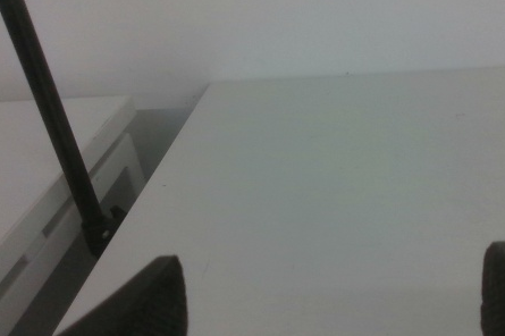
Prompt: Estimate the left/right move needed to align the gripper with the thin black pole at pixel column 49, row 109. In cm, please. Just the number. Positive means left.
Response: 22.6

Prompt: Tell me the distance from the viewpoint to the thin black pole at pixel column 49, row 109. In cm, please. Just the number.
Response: 42.5

